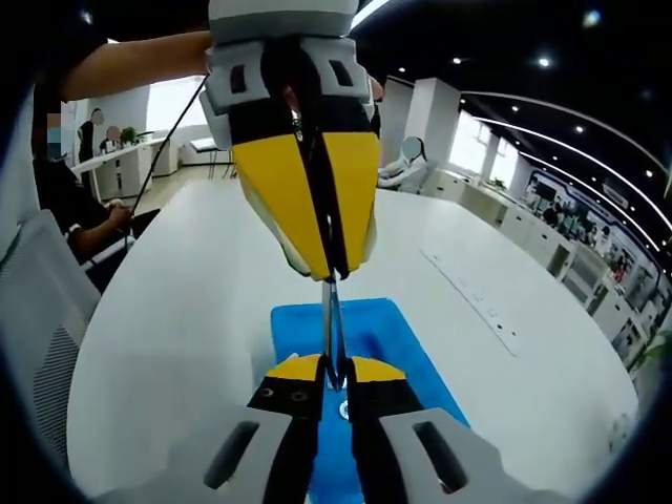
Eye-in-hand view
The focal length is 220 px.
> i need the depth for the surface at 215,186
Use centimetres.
About 57.9 centimeters.
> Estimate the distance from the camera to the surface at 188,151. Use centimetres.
329.4 centimeters from the camera.
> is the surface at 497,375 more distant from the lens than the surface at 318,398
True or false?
true
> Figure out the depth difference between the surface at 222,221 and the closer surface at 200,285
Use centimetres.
Just about 15.2 centimeters.
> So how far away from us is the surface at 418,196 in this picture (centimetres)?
89.1 centimeters, roughly.
